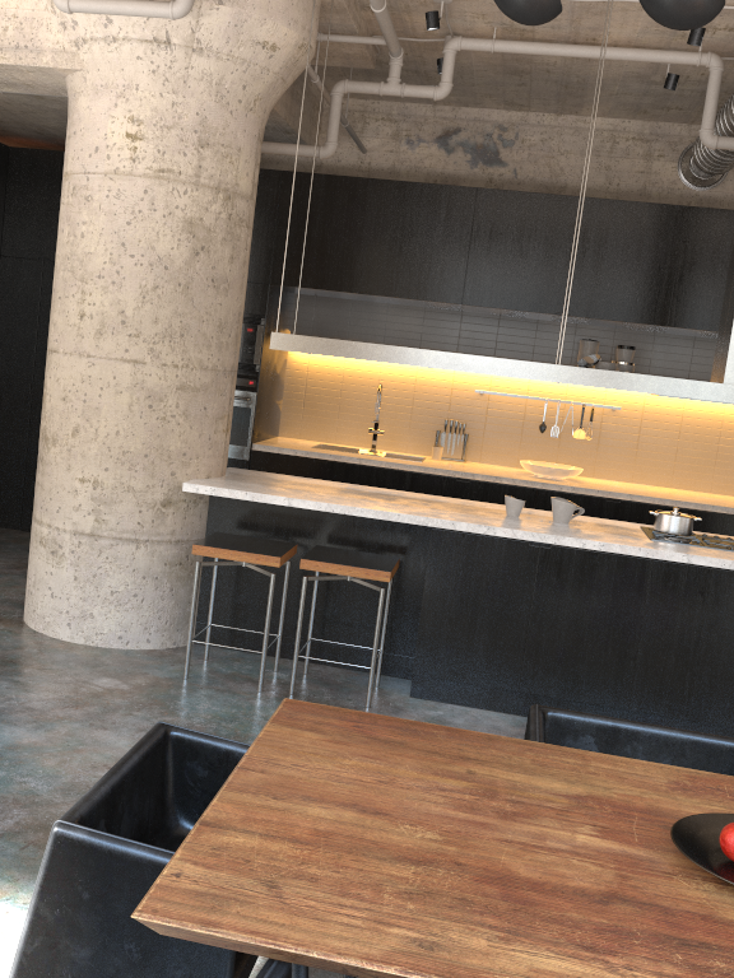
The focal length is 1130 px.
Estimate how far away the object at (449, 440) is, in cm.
928.9
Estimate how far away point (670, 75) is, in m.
6.910
